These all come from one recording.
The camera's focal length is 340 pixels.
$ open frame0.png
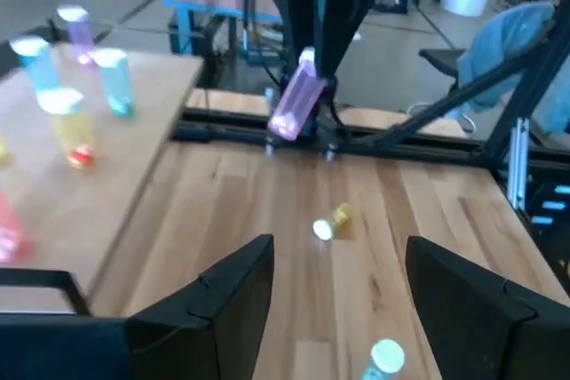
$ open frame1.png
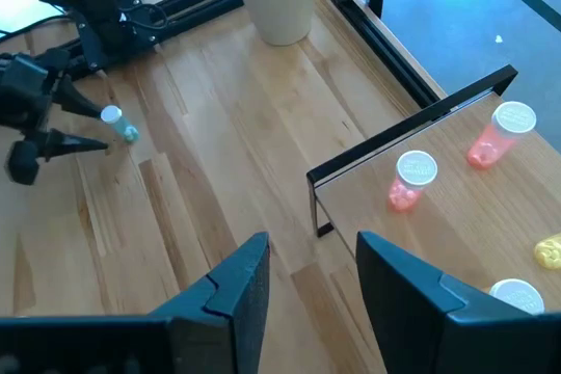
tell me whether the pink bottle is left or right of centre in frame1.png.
Right

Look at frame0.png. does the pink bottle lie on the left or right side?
Left

